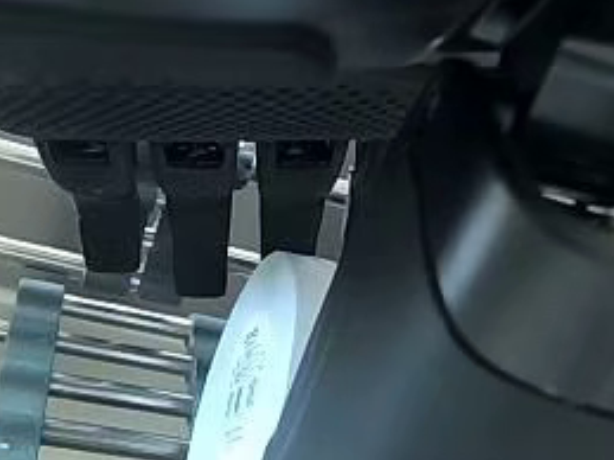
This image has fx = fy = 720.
Operator: Pick the farther one: the point at column 323, row 285 or the point at column 356, row 136.
Robot: The farther one is the point at column 323, row 285.
Operator: How far away does the point at column 335, row 387 sit from the point where this was shot?
Robot: About 6.6cm.
Operator: Distance of the point at column 34, row 122 from camera < 18cm?
Robot: yes
Operator: Q: distance between the point at column 586, row 406 and the point at column 34, row 122?
Robot: About 7.0cm apart.
Operator: What distance is the point at column 586, row 406 from the camera at?
Robot: Maybe 5.4cm.
Operator: Give me the range from the camera to the point at column 269, row 74.
Robot: It's about 6.4cm away.
Operator: distance camera the point at column 183, row 105
Robot: It's about 8.3cm away.
